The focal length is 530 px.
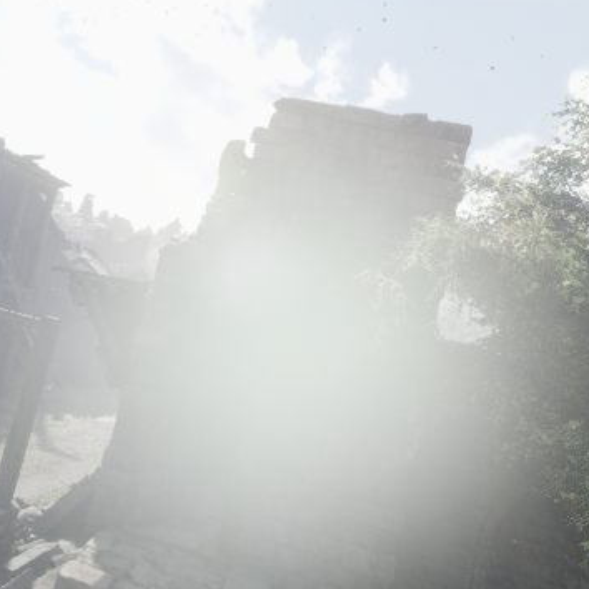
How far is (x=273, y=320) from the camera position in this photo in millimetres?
11466

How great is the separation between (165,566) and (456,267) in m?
7.93

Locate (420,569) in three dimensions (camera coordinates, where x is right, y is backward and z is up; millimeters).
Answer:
(2447, -12304, -5516)

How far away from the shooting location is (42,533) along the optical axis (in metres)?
11.5

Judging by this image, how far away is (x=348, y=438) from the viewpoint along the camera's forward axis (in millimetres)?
11338

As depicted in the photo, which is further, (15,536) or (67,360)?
(67,360)

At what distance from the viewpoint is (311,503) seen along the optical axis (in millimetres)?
11286

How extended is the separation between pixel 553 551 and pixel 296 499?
7.89 meters

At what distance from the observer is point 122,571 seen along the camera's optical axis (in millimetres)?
9738

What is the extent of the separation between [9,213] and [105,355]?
1731 centimetres

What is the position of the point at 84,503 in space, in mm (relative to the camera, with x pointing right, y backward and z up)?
(-4574, -11666, -4430)

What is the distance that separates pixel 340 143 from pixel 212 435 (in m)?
9.88

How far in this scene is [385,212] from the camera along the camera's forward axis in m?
11.5

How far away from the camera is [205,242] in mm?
11483

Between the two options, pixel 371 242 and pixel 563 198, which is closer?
pixel 563 198

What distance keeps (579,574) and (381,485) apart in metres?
4.37

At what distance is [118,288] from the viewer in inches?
466

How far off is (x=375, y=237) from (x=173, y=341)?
4.84 m

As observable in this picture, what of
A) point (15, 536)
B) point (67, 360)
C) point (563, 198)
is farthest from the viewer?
point (67, 360)

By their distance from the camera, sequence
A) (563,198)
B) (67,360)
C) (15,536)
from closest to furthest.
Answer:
(563,198) < (15,536) < (67,360)

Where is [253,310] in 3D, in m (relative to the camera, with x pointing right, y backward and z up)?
(-0.91, -11.49, -0.29)

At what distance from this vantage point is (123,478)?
1133cm

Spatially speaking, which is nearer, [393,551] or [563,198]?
[563,198]
